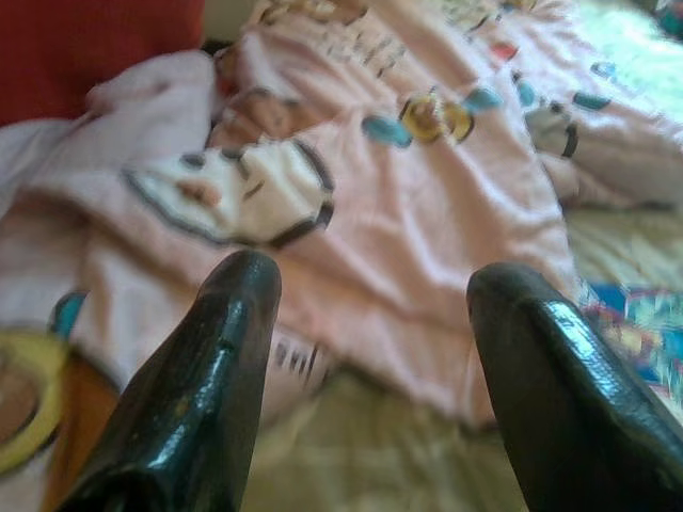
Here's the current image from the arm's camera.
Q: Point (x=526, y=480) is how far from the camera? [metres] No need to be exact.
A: 0.08 m
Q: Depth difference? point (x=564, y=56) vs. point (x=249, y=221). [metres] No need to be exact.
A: 0.44 m
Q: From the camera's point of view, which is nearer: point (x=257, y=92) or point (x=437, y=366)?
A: point (x=437, y=366)
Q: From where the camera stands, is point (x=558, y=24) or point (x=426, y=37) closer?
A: point (x=426, y=37)
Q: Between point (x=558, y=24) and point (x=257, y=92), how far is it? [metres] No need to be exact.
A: 0.71 m
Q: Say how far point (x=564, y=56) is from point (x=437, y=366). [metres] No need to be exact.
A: 0.71 m
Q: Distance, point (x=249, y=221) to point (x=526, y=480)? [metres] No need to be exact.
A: 0.26 m
